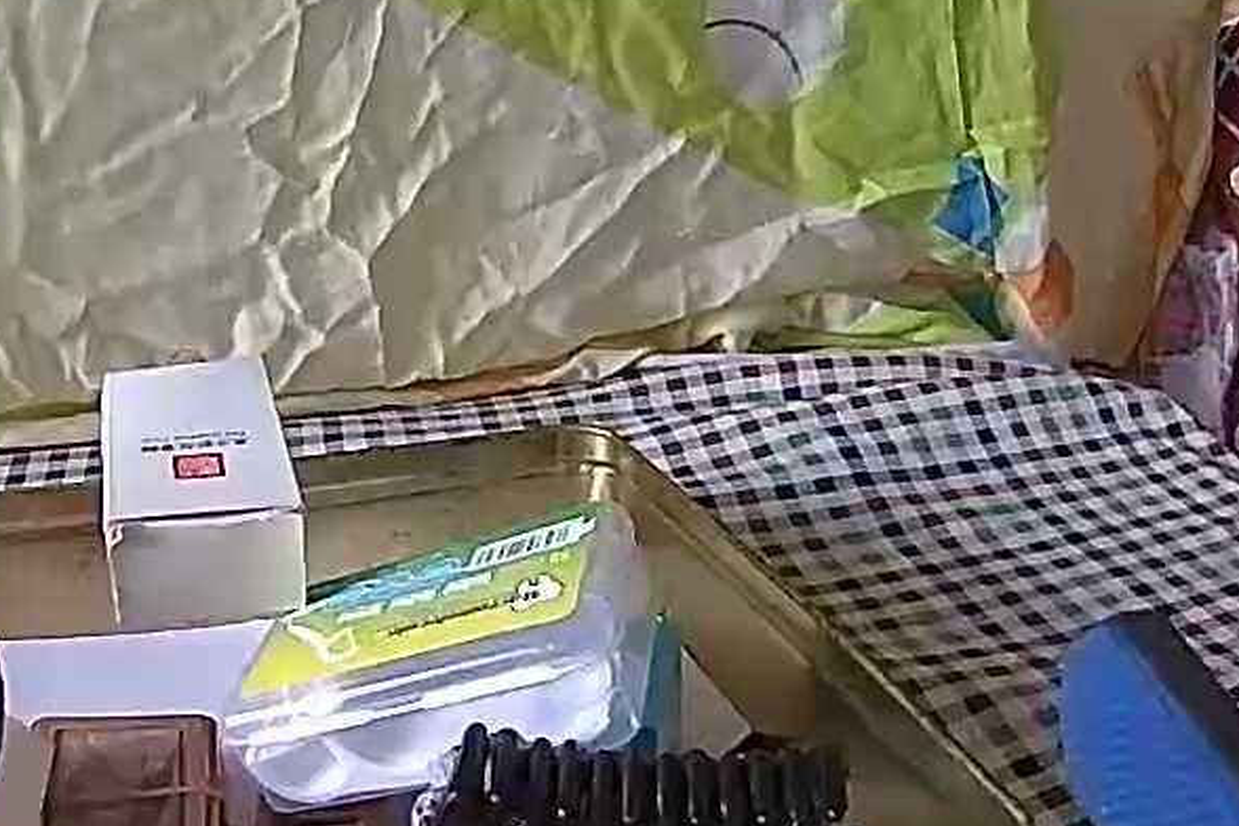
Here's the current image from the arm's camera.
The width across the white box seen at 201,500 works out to 4.0cm.
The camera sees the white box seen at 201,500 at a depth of 25.3cm.
